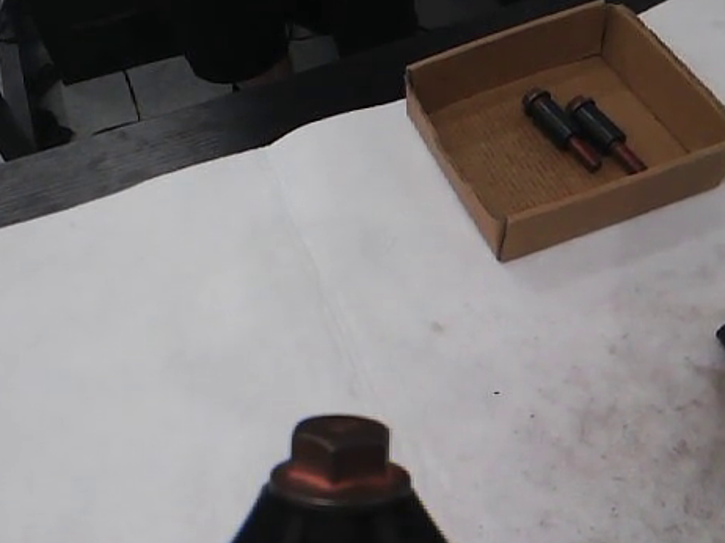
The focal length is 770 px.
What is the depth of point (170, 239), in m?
0.517
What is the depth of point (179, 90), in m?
1.684
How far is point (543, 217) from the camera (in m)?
0.449
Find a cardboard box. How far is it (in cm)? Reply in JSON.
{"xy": [604, 209], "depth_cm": 46.4}
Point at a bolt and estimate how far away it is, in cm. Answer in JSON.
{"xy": [338, 449], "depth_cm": 10.6}
